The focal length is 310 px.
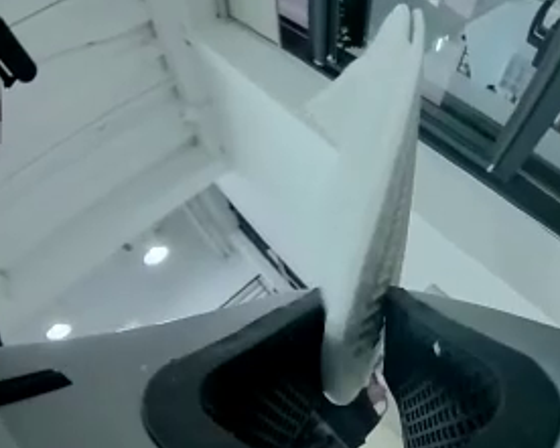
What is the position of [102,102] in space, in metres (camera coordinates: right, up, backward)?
(-1.131, 0.684, -1.748)

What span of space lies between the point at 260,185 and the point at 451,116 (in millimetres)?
1391

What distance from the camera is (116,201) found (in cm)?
233.3

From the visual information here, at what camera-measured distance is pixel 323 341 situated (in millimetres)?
107

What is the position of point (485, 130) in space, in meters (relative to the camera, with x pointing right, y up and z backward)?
(0.635, 0.269, -0.778)

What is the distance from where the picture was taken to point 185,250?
6.699m

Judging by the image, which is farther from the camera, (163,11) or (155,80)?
(155,80)

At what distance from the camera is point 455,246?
775 mm

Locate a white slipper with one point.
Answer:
[376,203]

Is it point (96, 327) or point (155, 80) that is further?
point (96, 327)

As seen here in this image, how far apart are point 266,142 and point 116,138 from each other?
1.207 m

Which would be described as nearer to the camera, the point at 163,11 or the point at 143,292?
the point at 163,11

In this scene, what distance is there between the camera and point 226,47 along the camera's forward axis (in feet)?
4.256

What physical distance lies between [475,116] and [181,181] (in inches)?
81.66

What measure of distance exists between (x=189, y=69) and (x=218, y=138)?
0.622 meters

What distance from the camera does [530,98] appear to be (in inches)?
21.63

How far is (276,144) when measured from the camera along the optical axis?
1.369 meters

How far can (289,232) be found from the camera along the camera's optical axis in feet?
7.408
